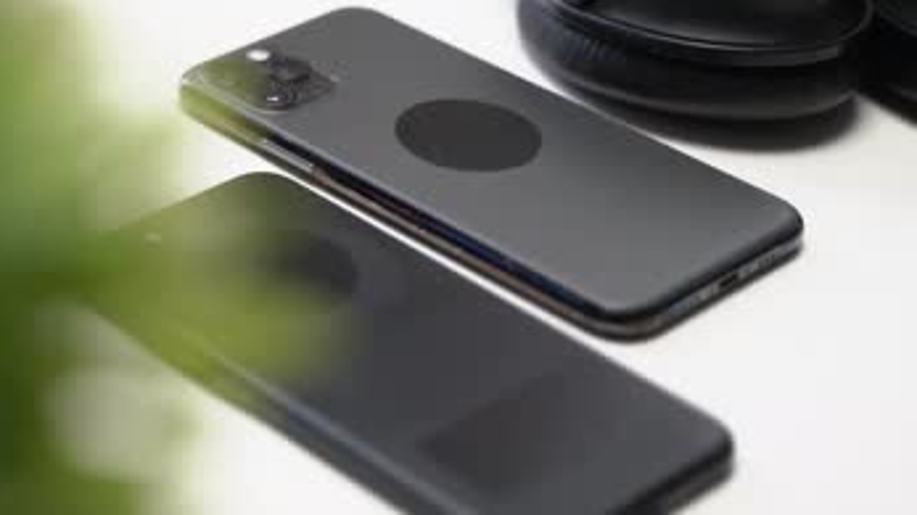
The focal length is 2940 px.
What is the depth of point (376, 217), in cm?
66.6
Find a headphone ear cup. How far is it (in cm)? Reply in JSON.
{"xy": [680, 75], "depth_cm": 69.2}
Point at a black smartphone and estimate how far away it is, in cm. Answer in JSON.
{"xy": [495, 172], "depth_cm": 67.8}
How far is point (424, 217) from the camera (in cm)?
66.0
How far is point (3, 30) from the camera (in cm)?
38.6
